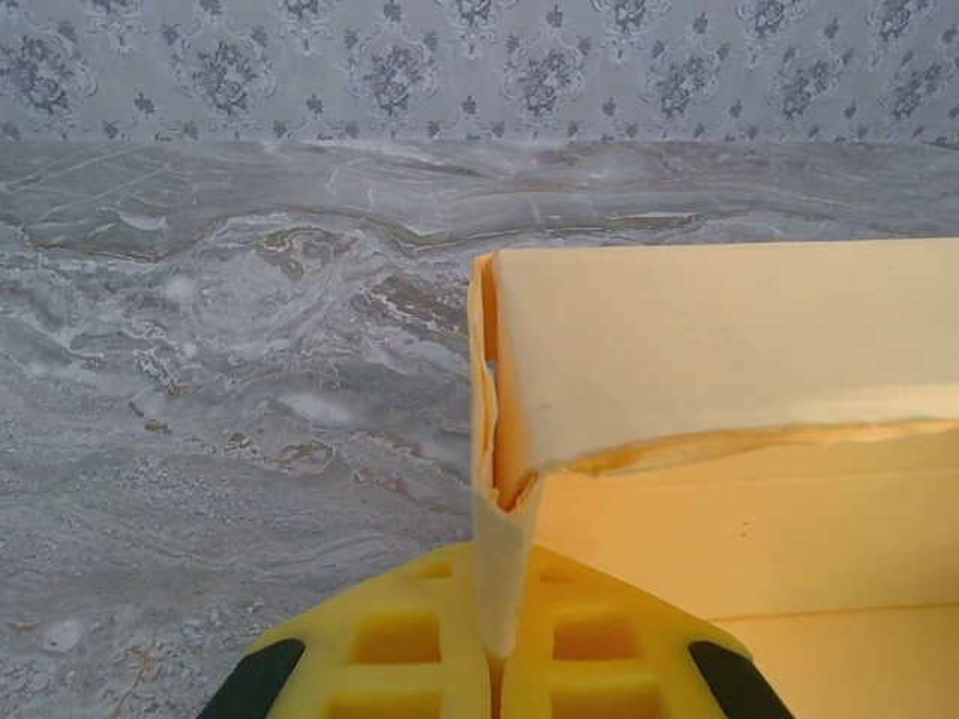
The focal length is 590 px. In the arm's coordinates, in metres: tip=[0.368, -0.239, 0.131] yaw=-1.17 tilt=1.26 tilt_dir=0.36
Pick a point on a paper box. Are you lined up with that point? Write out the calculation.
Paper box: pixel (721, 426)
Going straight down, the gripper lands at: (495, 581)
Offset right in the picture ≈ 0.014 m
Offset up in the picture ≈ -0.009 m (measured parallel to the ground, though from here the point appears above the landing spot)
Picture right, in the arm's axes = (cos(yaw), sin(yaw)) = (cos(-1.17), sin(-1.17)) = (0.390, -0.921)
Picture up, in the arm's axes = (-sin(yaw), cos(yaw)) = (0.921, 0.390)
Move = offset right × picture right + offset up × picture up = 0.014 × (0.390, -0.921) + (-0.009) × (0.921, 0.390) = (-0.003, -0.016) m
Goal = tip + move = (0.368, -0.239) + (-0.003, -0.016) = (0.365, -0.255) m
Distance to move = √((-0.003)² + (-0.016)²) = 0.016 m
Lined up (within 0.02 m)? 0.016 < 0.02, so yes
